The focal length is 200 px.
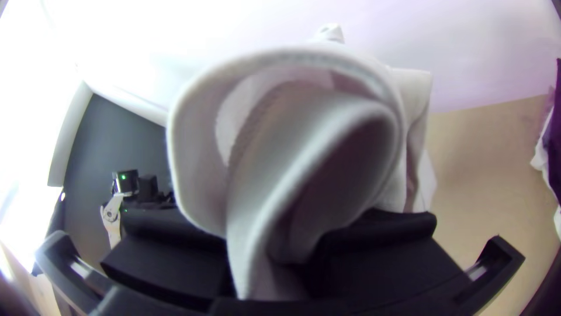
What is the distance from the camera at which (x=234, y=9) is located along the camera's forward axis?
1.129 ft

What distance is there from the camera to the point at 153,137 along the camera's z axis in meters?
1.408

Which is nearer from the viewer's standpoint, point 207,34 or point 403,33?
point 403,33

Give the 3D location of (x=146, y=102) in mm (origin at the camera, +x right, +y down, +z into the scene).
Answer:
(-804, -188, 995)

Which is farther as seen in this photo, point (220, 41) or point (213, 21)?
point (220, 41)

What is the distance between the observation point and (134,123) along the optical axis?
1.320 metres

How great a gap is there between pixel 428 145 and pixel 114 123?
1870mm

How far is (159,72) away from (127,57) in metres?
0.163

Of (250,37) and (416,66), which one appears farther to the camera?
(250,37)

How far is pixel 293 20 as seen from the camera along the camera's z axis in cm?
34.4

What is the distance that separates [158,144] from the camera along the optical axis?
1422 mm

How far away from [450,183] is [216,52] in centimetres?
61.4

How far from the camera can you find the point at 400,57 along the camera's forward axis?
0.334 m

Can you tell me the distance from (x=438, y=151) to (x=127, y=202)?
2.226 feet

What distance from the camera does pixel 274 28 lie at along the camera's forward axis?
37.8cm

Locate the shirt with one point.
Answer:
[199, 152]

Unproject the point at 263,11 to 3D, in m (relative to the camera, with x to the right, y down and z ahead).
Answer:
(-0.033, -0.238, 0.336)

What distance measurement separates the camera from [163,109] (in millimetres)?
1029
